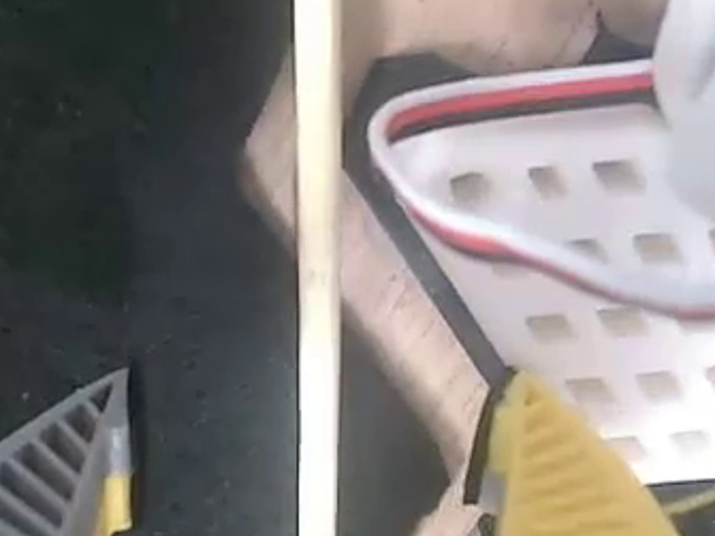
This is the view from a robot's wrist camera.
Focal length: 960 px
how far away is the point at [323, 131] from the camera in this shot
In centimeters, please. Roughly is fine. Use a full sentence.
Looking through the camera, the point at [323, 131] is about 14 cm away.

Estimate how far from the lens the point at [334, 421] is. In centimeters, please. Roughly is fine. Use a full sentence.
The point at [334, 421] appears at a camera distance of 15 cm.

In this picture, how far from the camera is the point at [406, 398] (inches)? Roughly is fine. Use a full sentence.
From where the picture was taken, the point at [406, 398] is about 6 in away.

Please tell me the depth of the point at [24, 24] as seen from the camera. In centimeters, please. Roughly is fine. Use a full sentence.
From the viewpoint of this photo, the point at [24, 24] is 14 cm away.

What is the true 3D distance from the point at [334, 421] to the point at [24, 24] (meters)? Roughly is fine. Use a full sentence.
The actual distance between the point at [334, 421] and the point at [24, 24] is close to 0.08 m.

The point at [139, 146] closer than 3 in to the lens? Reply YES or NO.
NO.

